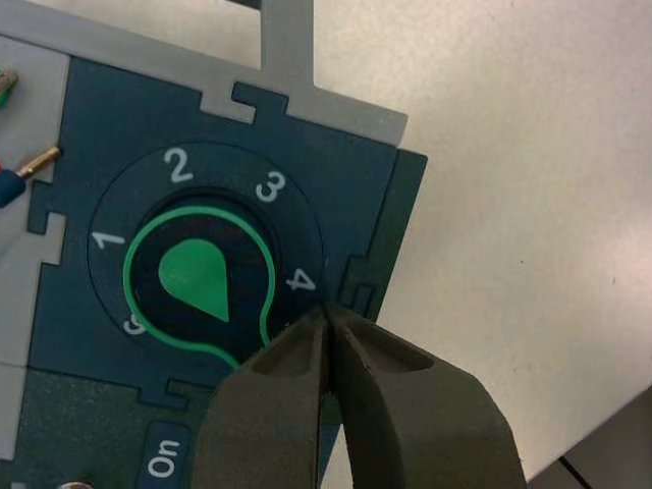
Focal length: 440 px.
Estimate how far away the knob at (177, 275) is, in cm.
11.8
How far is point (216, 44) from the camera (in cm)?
20.8
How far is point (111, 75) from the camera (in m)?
0.13
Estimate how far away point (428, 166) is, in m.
0.23
